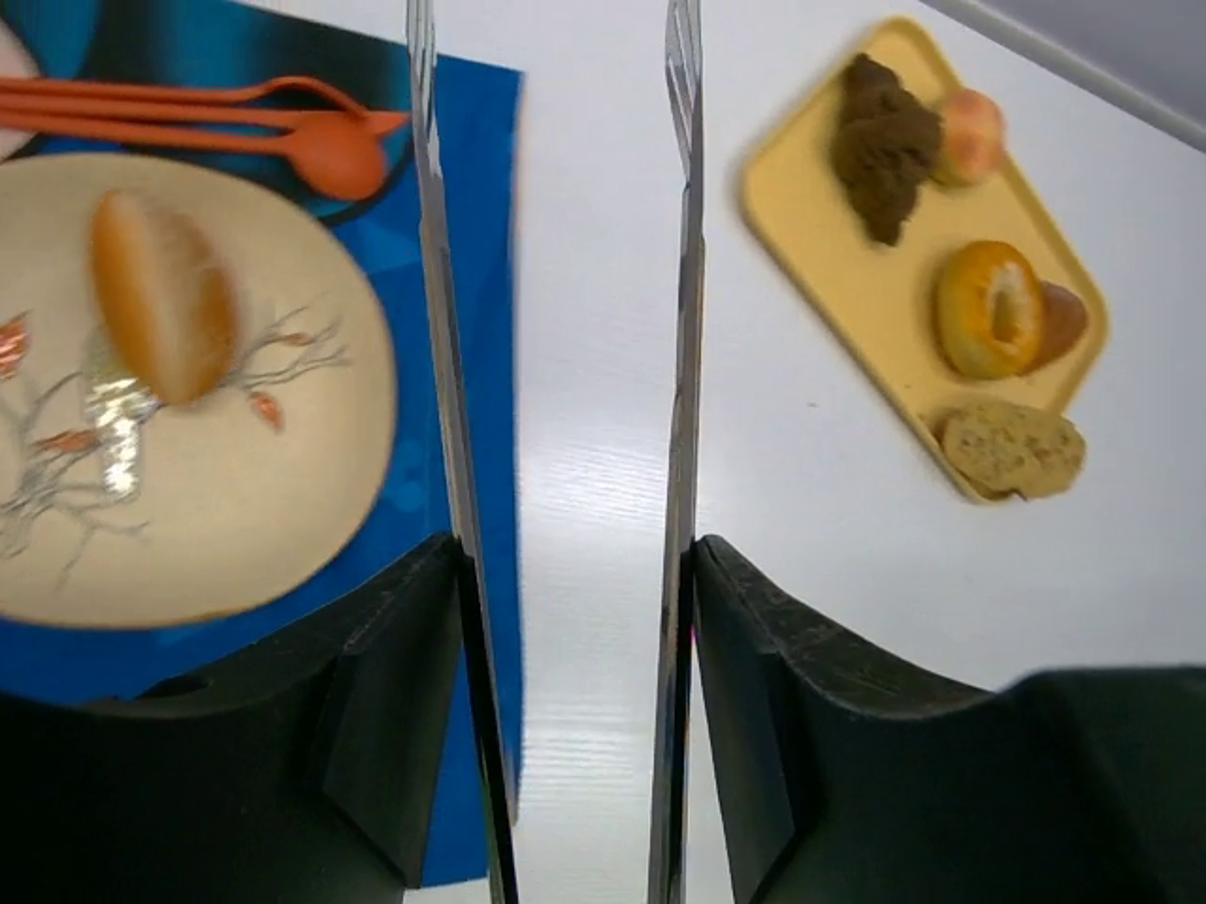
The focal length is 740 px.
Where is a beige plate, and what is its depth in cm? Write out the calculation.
Location: (245, 507)
Endpoints: (197, 168), (197, 618)
Span in the image = 618 - 168 = 450 px
Physical span ≈ 20.0 cm
Depth = focal length · physical span / span in the image = 740 · 20.0 / 450 = 32.9 cm
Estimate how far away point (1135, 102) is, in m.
0.63
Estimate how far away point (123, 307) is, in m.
0.29
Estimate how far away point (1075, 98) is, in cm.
59.8
